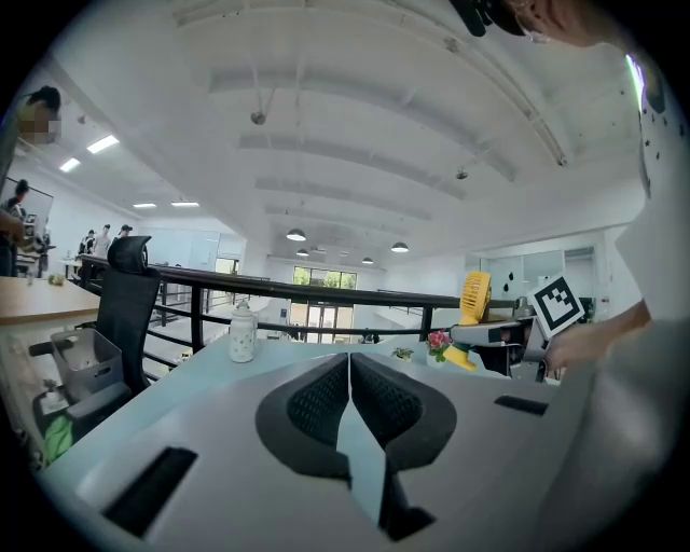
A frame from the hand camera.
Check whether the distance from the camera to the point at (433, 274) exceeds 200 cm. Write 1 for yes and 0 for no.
1

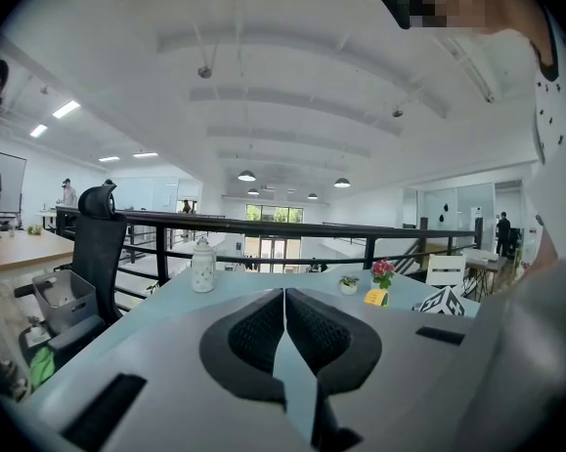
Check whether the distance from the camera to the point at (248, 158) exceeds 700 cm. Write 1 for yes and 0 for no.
0

